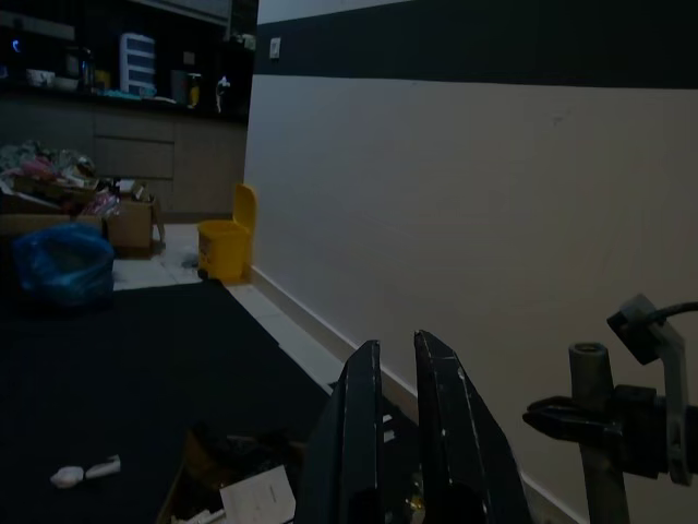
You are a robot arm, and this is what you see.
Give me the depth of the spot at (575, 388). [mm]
I'd estimate 382 mm.
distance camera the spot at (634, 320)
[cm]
Close to 36.4 cm.
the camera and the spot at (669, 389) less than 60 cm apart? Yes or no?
Yes.
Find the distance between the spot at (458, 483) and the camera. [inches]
Somewhere near 2.7 in.
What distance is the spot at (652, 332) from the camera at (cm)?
It's about 35.5 cm away.
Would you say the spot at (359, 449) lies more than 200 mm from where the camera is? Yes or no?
No.
